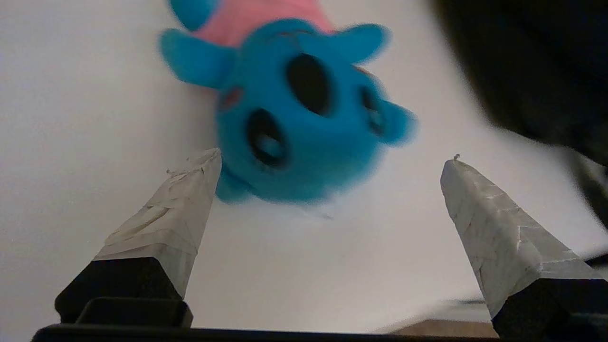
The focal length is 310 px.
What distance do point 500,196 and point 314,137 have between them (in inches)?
3.55

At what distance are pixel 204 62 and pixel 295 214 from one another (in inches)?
4.88

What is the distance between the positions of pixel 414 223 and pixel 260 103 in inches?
6.48

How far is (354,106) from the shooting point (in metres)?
0.17

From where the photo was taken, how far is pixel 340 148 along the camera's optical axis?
0.548 feet

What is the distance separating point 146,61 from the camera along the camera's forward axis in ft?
0.83

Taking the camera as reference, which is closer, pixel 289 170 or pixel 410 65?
pixel 289 170

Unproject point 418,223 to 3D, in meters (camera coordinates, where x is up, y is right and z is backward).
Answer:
(-0.040, 0.094, -0.257)

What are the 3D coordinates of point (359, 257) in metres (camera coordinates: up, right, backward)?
(-0.060, 0.040, -0.229)

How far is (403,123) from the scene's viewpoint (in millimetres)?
212

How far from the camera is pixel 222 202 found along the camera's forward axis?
21.7 cm

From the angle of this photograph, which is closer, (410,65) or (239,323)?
(239,323)

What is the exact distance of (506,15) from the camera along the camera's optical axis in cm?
31.2

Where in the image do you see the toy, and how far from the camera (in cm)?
(304, 119), 16.3 cm

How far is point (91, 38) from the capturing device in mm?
250

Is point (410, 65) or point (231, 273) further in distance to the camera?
point (410, 65)

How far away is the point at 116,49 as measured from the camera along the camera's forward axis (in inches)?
9.92

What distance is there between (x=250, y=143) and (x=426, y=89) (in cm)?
24.3
